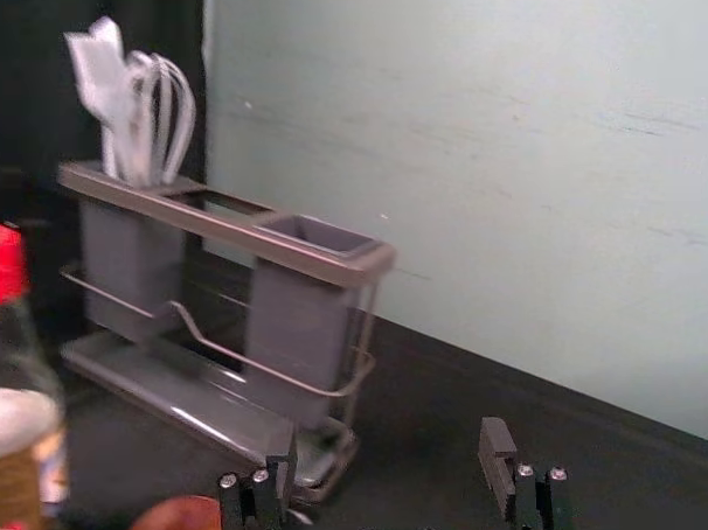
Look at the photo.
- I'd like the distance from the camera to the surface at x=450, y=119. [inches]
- 29.0 inches.
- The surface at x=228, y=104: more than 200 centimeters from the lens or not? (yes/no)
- No.
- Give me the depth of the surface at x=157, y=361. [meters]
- It's roughly 0.381 meters from the lens.
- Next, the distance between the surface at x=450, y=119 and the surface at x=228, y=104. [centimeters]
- Around 44.6 centimeters.
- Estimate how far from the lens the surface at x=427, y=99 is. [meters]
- It's 0.743 meters away.
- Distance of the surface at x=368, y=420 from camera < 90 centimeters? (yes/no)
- Yes.
